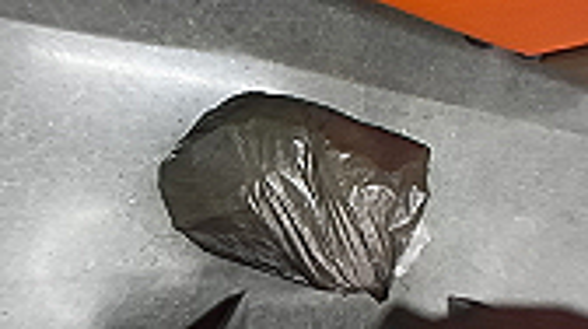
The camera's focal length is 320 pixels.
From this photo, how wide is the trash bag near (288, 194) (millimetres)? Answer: 293mm
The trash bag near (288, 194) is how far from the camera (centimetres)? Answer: 35.6cm
